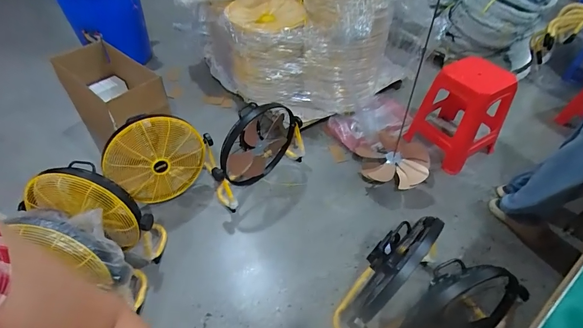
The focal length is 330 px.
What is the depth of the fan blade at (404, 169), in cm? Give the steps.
Opposite edges: (365, 161), (424, 180)
True size ≈ 32.5 cm
Apparent size = sqrt((424 - 365)^2 + (180 - 161)^2) = 62 px
Distance = focal length * true size / apparent size = 330 * 32.5 / 62 = 173.0 cm
